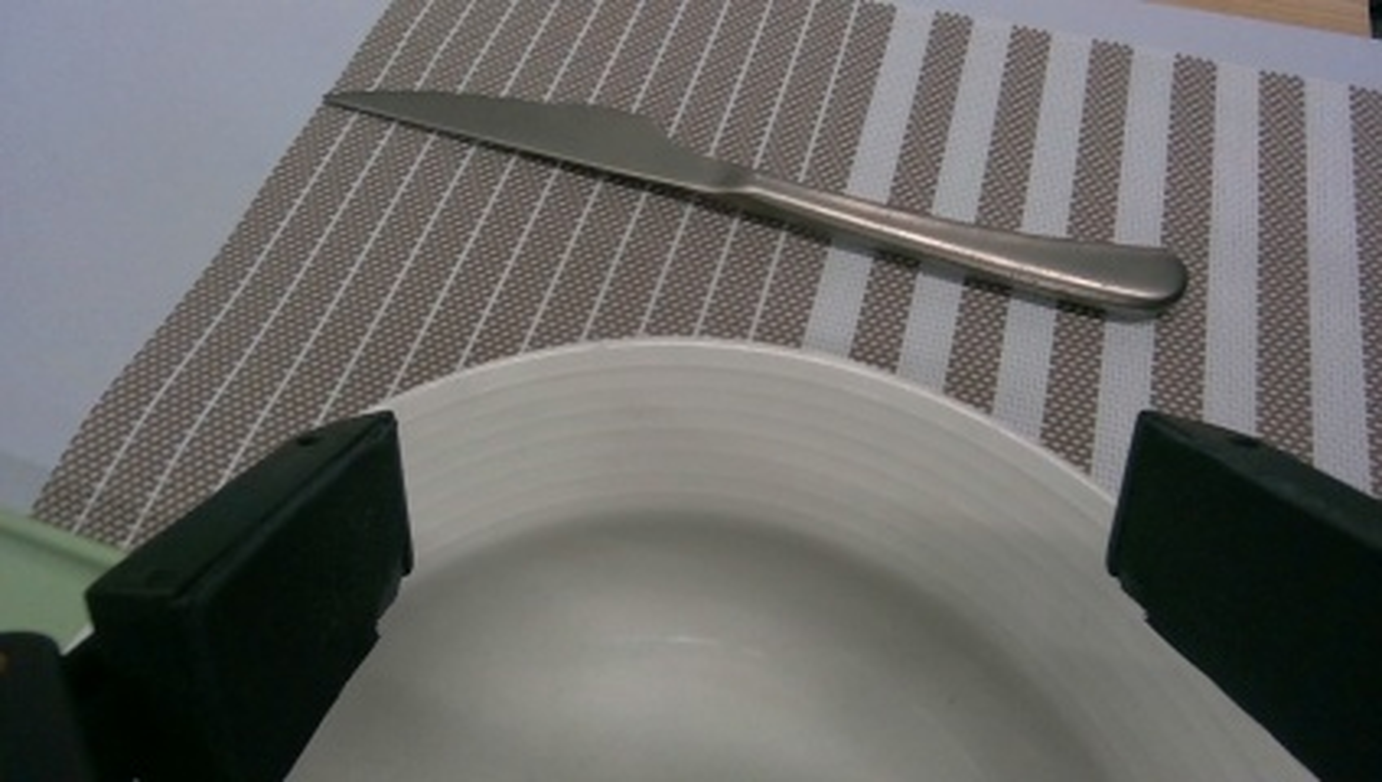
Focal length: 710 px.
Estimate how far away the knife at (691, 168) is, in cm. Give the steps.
True size ≈ 21.4 cm
Edge pixels: (389, 91), (1182, 293)
Size in pixels = sqrt((1182 - 389)^2 + (293 - 91)^2) = 818 px
Depth = focal length * true size / size in pixels = 710 * 21.4 / 818 = 18.6 cm
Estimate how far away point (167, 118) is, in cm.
20.2
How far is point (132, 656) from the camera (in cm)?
5.4
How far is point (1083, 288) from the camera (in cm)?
16.6
